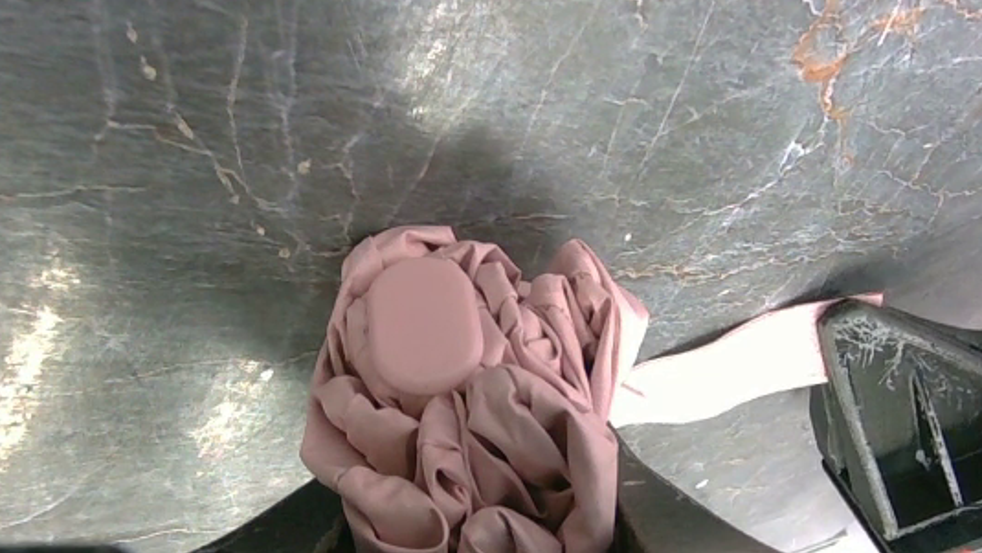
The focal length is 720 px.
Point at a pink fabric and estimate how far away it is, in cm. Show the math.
Pixel: (476, 489)
Edge pixels: (306, 434), (615, 485)
Size in the image = √((615 − 306)² + (485 − 434)²) = 313 px
Real size ≈ 4.2 cm
Distance = focal length × real size / size in the image = 720 × 4.2 / 313 = 9.7 cm
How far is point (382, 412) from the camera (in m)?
0.10
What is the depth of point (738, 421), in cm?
26.3
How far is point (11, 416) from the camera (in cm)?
10.2
